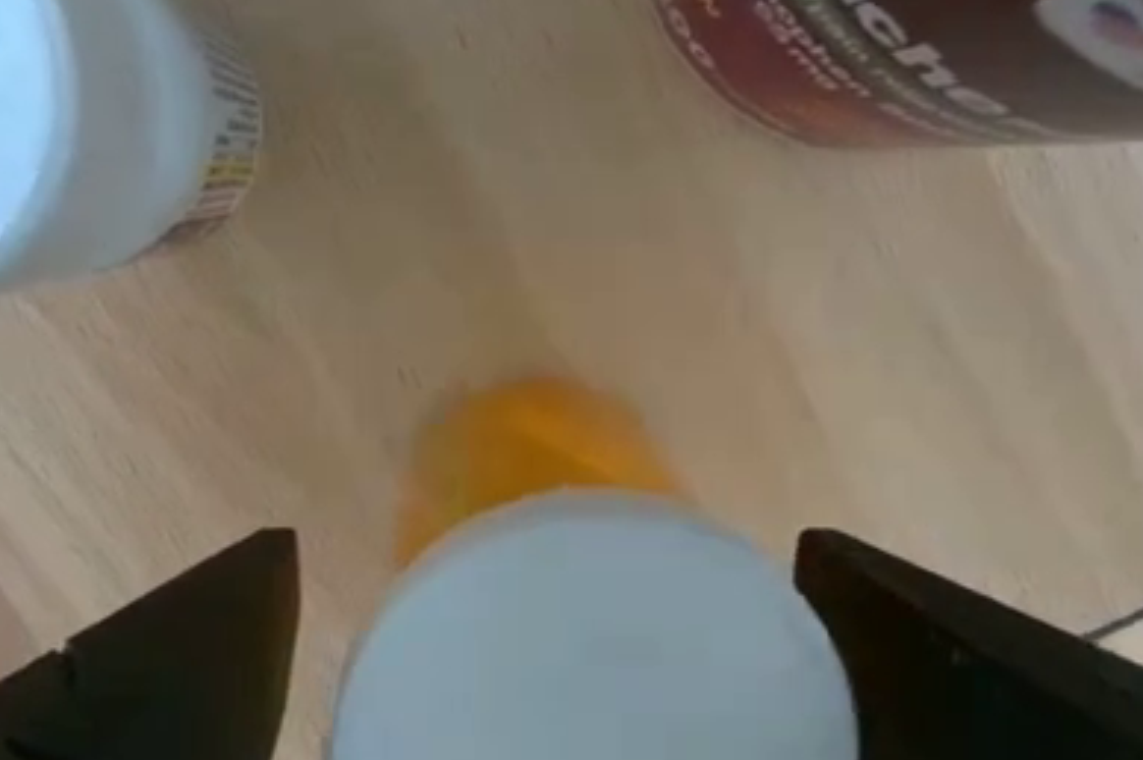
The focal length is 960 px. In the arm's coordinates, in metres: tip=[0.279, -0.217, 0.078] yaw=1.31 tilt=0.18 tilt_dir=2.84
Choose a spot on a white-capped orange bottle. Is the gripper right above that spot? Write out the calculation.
White-capped orange bottle: at (581, 720)
Spot straight below the gripper: (557, 563)
Gap right in the picture ≈ -0.002 m
Gap up in the picture ≈ -0.001 m
Picture right, in the arm's axes = (cos(yaw), sin(yaw)) = (cos(1.31), sin(1.31)) = (0.258, 0.966)
Picture up, in the arm's axes = (-sin(yaw), cos(yaw)) = (-0.966, 0.258)
Move = gap right * picture right + gap up * picture up = -0.002 * (0.258, 0.966) + (-0.001) * (-0.966, 0.258) = (0.000, -0.002) m
Target = tip + move = (0.279, -0.217) + (0.000, -0.002) = (0.279, -0.219) m
Length of the move = sqrt(0.000^2 + (-0.002)^2) = 0.002 m
Lined up (within 0.02 m)? 0.002 < 0.02, so yes
